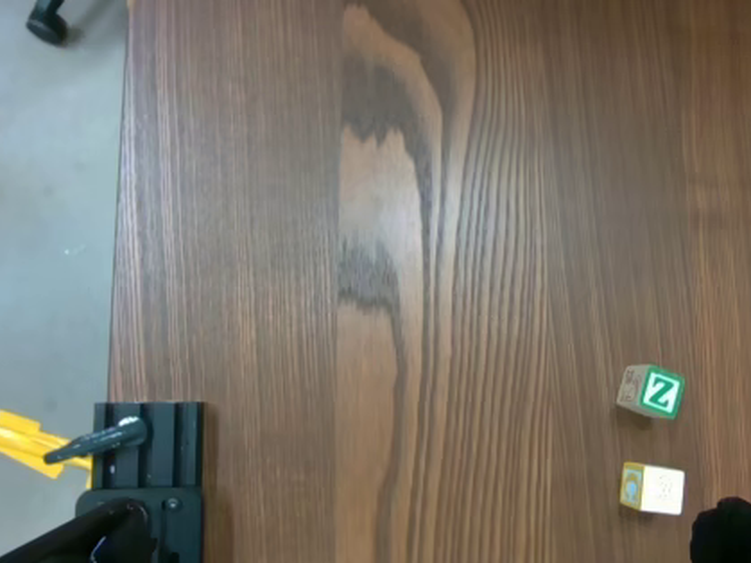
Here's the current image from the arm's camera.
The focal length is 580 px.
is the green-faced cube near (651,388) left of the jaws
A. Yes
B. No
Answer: B
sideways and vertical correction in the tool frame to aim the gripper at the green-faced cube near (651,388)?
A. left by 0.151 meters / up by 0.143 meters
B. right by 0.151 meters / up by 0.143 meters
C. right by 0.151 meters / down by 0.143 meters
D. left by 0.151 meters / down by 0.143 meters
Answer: C
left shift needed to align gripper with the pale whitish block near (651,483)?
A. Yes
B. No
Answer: B
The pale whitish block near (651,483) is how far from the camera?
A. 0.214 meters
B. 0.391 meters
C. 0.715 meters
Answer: B
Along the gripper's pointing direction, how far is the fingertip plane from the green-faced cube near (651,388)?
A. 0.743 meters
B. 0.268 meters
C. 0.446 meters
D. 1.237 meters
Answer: B
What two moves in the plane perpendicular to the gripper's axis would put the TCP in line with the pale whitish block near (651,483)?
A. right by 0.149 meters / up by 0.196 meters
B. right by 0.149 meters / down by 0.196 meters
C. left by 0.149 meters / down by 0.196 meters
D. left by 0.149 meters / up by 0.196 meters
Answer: B
